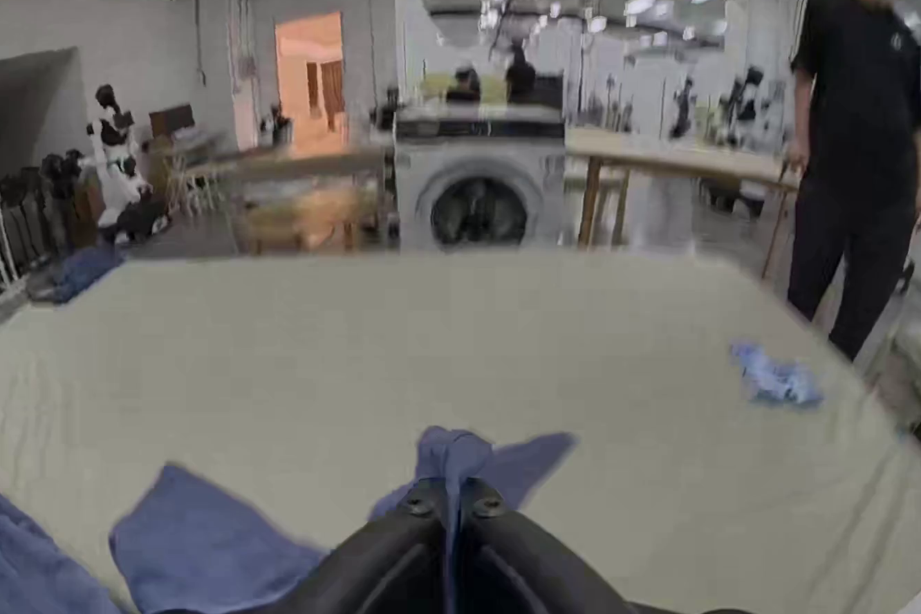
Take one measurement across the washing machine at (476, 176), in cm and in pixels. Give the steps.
True size ≈ 57.5 cm
Edge pixels: (395, 176), (563, 176)
Size in the image = 563 − 395 = 168 px
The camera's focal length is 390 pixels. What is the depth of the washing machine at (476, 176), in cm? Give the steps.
Depth = focal length × true size / size in the image = 390 × 57.5 / 168 = 133.5 cm
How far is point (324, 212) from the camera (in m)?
1.702
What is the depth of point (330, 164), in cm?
137.2
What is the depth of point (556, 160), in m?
1.233
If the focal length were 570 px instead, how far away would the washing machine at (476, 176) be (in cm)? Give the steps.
Depth = focal length × true size / size in the image = 570 × 57.5 / 168 = 195.1 cm
